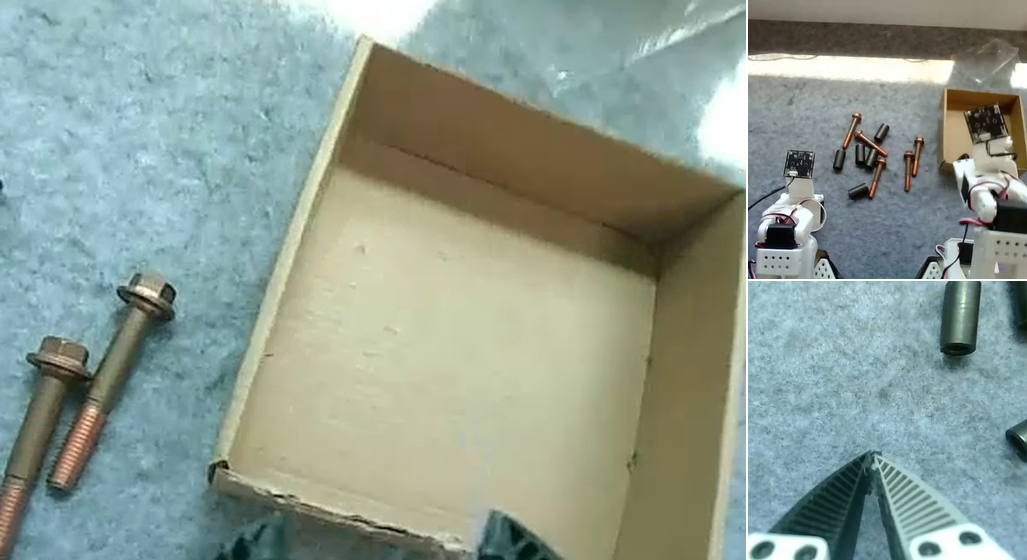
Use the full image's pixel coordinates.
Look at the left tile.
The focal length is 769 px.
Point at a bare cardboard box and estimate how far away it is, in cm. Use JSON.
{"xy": [500, 358], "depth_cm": 28.4}
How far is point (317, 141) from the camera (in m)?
0.29
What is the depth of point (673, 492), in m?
0.26
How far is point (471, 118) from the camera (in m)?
0.28
